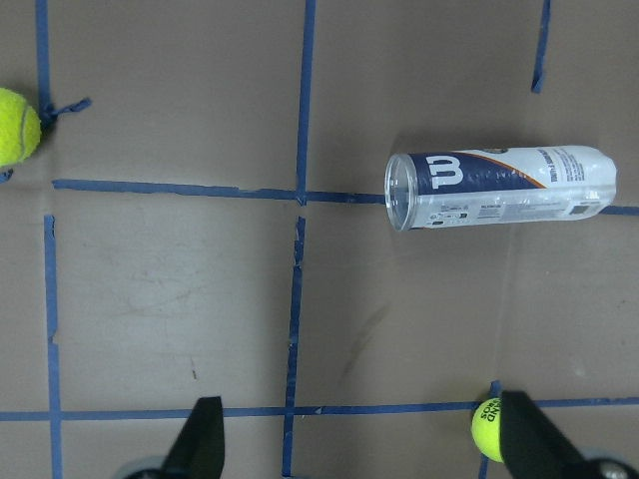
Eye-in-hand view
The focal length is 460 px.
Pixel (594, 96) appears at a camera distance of 49.9 centimetres.
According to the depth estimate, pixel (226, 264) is 47.4 centimetres from the camera.
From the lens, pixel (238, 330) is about 48.8 centimetres away.
